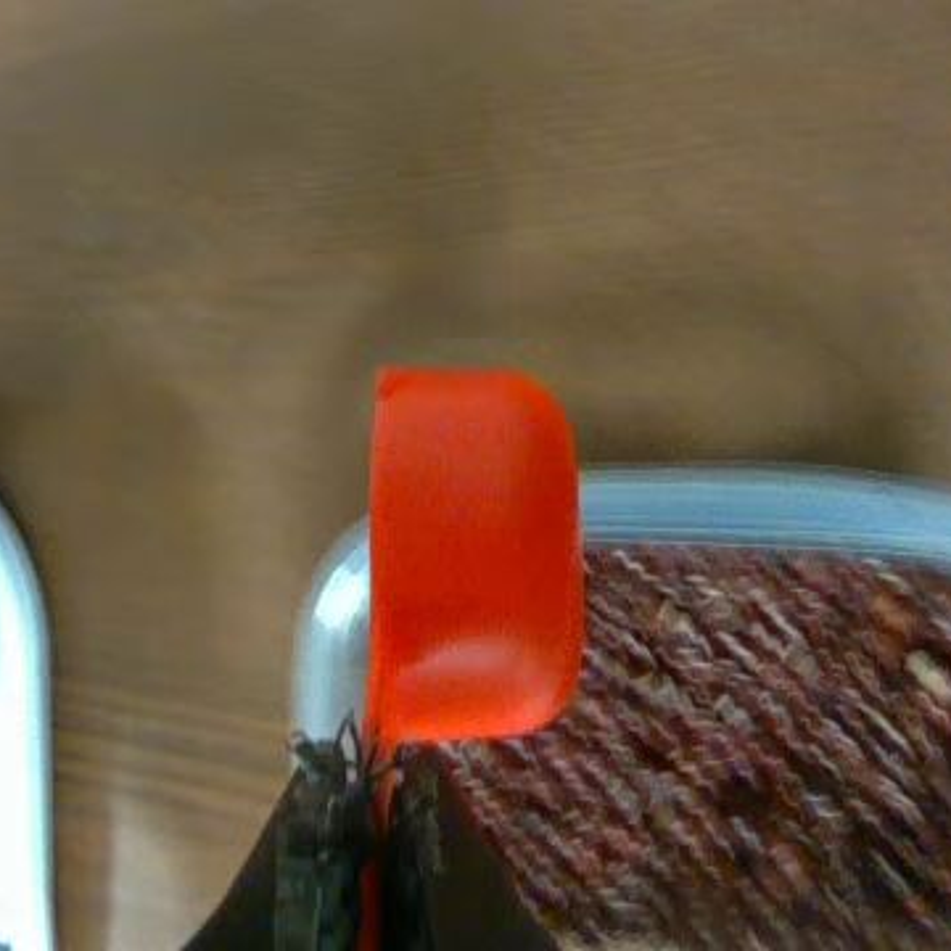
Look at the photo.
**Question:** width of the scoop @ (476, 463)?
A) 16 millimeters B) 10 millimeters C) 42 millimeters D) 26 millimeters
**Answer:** D

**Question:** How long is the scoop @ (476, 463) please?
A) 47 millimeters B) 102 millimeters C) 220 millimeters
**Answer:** A

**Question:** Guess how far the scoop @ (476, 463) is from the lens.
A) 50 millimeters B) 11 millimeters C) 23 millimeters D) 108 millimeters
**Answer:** D

